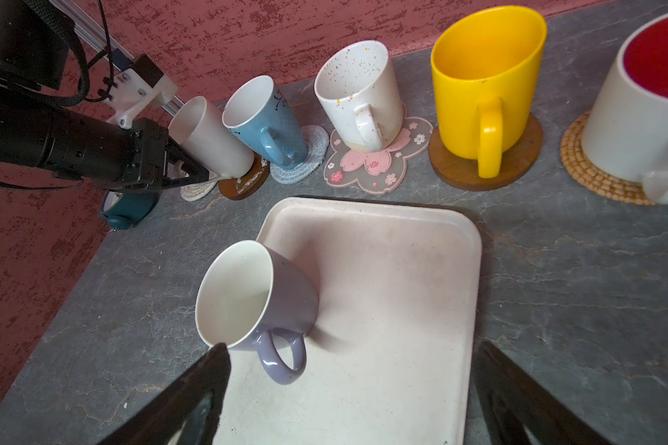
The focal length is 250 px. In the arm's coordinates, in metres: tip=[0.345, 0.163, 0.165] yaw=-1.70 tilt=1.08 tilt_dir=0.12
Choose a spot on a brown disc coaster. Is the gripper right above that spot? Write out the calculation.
Brown disc coaster: pixel (247, 181)
Spot straight below the gripper: (421, 376)
Gap right in the picture ≈ -0.242 m
Gap up in the picture ≈ 0.259 m
Picture right, in the arm's axes = (cos(yaw), sin(yaw)) = (cos(-1.70), sin(-1.70)) = (-0.129, -0.992)
Picture up, in the arm's axes = (-sin(yaw), cos(yaw)) = (0.992, -0.129)
Move = gap right × picture right + gap up × picture up = -0.242 × (-0.129, -0.992) + 0.259 × (0.992, -0.129) = (0.288, 0.207) m
Target = tip + move = (0.345, 0.163) + (0.288, 0.207) = (0.633, 0.370) m
Distance to move = √(0.288² + 0.207²) = 0.355 m
Lined up (within 0.02 m)? 0.355 ≥ 0.02, so no
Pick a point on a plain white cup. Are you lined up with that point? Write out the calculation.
Plain white cup: pixel (212, 134)
Spot straight below the gripper: (421, 376)
Gap right in the picture ≈ -0.221 m
Gap up in the picture ≈ 0.259 m
Picture right, in the arm's axes = (cos(yaw), sin(yaw)) = (cos(-1.70), sin(-1.70)) = (-0.129, -0.992)
Picture up, in the arm's axes = (-sin(yaw), cos(yaw)) = (0.992, -0.129)
Move = gap right × picture right + gap up × picture up = -0.221 × (-0.129, -0.992) + 0.259 × (0.992, -0.129) = (0.285, 0.186) m
Target = tip + move = (0.345, 0.163) + (0.285, 0.186) = (0.630, 0.349) m
Distance to move = √(0.285² + 0.186²) = 0.340 m
Lined up (within 0.02 m)? 0.340 ≥ 0.02, so no
